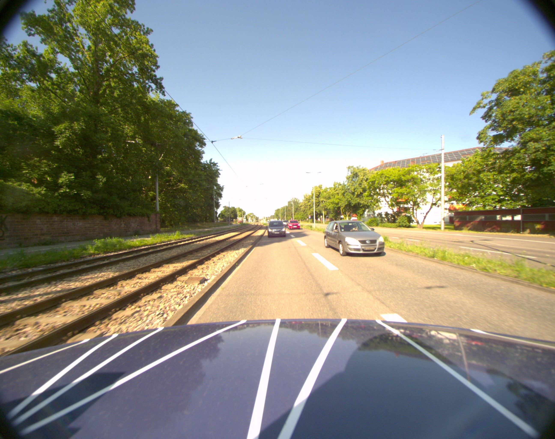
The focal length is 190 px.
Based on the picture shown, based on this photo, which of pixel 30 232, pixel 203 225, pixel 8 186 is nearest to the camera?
pixel 8 186

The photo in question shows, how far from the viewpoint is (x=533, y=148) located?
1206 centimetres

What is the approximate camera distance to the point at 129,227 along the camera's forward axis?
1866 centimetres

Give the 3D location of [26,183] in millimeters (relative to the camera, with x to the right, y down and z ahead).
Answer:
(-14931, -2233, 11539)

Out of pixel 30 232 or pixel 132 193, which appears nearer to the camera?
pixel 30 232

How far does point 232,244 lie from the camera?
13500mm

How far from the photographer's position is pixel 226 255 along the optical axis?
29.8 ft

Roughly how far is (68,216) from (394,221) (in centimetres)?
4034

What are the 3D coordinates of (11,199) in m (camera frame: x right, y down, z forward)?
(-14.03, -1.15, 10.23)

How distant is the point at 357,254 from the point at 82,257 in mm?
12351

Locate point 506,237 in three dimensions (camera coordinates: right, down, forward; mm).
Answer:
(16337, 1131, 13993)

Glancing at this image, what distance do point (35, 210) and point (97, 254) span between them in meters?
5.97

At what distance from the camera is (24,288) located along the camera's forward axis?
519cm

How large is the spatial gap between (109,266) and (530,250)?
63.8 feet

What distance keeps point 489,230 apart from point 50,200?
35801 millimetres

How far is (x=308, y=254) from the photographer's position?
917 cm

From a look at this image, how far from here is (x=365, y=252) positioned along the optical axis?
895cm

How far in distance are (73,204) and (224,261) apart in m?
13.4

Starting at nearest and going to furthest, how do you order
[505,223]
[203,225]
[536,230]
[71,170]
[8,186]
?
[8,186]
[71,170]
[536,230]
[505,223]
[203,225]

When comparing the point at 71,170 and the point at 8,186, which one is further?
the point at 71,170

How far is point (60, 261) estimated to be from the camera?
7901 millimetres

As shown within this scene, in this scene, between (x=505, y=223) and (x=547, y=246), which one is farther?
(x=505, y=223)

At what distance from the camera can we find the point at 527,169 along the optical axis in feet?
48.3
